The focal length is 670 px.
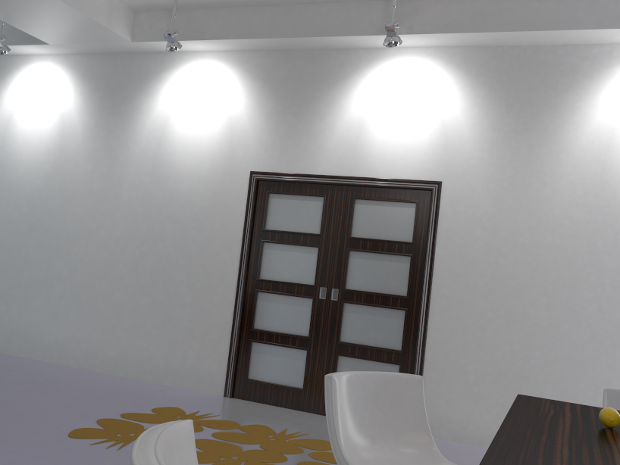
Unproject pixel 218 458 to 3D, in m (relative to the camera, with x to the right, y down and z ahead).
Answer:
(-0.56, 1.39, 4.13)

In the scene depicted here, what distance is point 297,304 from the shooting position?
5.93 meters

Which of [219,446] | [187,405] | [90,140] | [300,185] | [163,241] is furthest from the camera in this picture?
[90,140]

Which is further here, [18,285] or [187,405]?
[18,285]

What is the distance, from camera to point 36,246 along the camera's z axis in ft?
22.9

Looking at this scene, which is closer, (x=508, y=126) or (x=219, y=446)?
(x=219, y=446)

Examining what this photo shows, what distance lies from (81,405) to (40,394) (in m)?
0.46

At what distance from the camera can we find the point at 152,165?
6567 mm

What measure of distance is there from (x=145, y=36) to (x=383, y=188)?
2.73 metres

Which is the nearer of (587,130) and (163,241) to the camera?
(587,130)

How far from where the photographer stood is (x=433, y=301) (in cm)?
547

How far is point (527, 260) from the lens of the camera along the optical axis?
5.24 m

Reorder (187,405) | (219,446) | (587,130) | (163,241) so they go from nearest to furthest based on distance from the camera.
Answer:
(219,446) → (587,130) → (187,405) → (163,241)

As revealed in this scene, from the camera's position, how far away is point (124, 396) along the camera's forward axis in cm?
561

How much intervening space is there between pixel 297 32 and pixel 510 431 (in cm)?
446

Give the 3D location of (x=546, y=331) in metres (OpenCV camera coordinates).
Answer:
(1.81, 0.75, 5.14)

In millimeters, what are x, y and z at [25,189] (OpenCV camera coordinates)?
(-3023, -455, 7117)

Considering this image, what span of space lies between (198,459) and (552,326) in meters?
2.81

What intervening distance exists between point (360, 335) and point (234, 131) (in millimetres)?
2222

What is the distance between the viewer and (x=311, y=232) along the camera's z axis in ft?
19.5

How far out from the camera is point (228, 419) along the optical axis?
5.19 meters

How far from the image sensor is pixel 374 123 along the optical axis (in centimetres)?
579

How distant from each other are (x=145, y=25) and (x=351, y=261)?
301 cm
